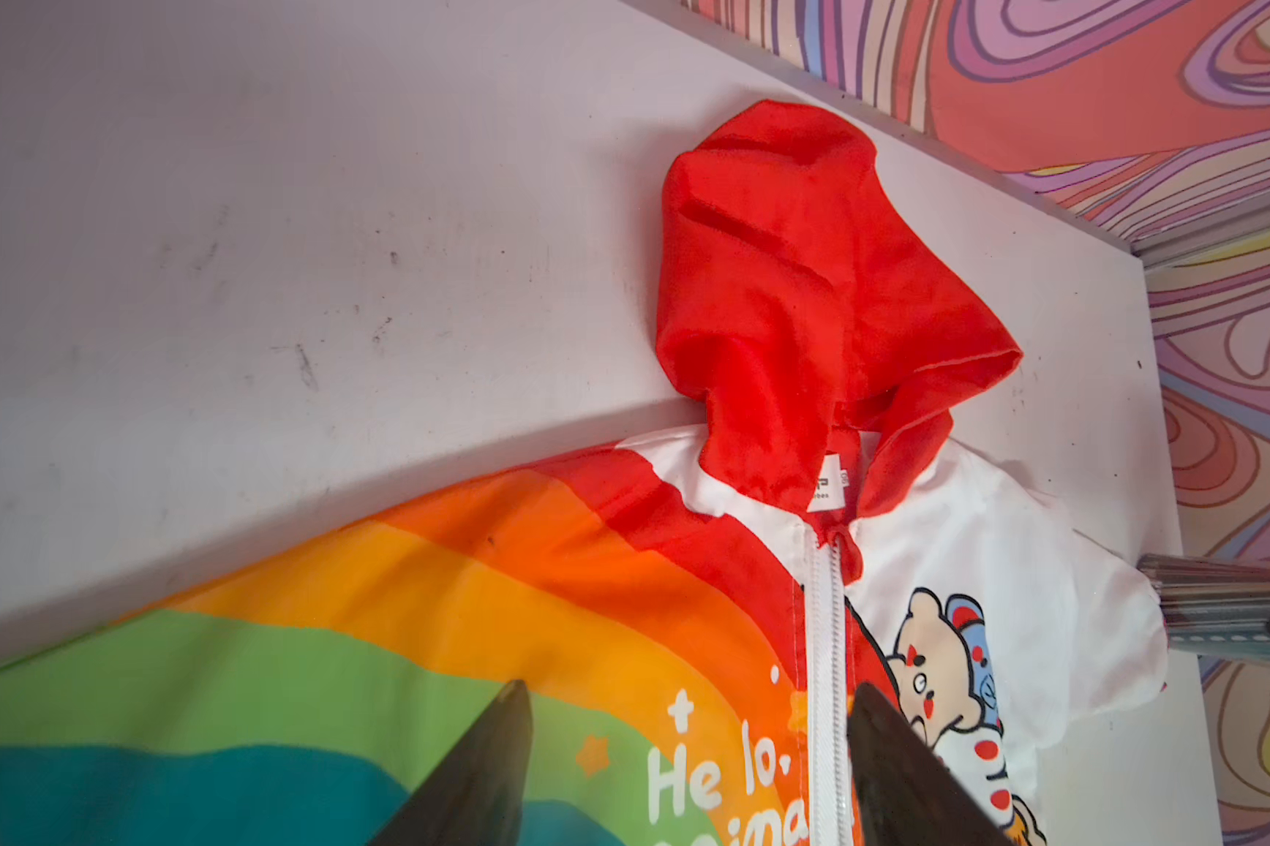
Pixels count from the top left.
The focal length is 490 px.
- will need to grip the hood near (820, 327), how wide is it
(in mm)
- Looks like 219 millimetres.
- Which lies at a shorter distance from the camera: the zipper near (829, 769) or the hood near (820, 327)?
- The hood, I think.
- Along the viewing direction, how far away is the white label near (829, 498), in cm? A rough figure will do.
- It's roughly 29 centimetres from the lens.
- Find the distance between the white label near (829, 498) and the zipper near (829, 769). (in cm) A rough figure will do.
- Looks like 14 centimetres.
